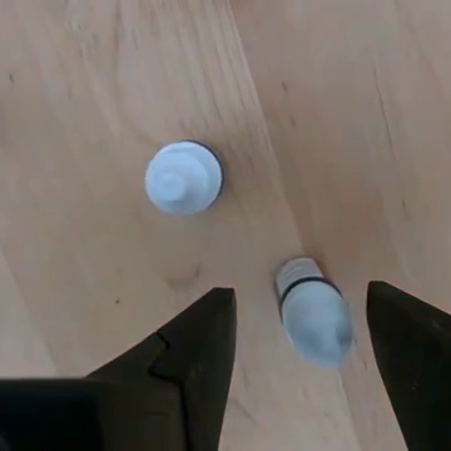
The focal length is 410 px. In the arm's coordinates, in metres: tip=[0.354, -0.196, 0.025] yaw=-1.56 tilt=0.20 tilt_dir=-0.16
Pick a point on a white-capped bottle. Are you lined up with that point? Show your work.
White-capped bottle: at (312, 315)
Going straight down, the gripper lands at: (302, 297)
Error right in the picture ~ 0.001 m
Error up in the picture ~ 0.000 m
Picture right, in the arm's axes = (cos(yaw), sin(yaw)) = (cos(-1.56), sin(-1.56)) = (0.011, -1.000)
Picture up, in the arm's axes = (-sin(yaw), cos(yaw)) = (1.000, 0.011)
Move = error right * picture right + error up * picture up = 0.001 * (0.011, -1.000) + 0.000 * (1.000, 0.011) = (0.000, -0.001) m
Goal = tip + move = (0.354, -0.196) + (0.000, -0.001) = (0.354, -0.197) m
Distance to move = sqrt(0.000**2 + (-0.001)**2) = 0.001 m
Lined up (within 0.02 m)? 0.001 < 0.02, so yes
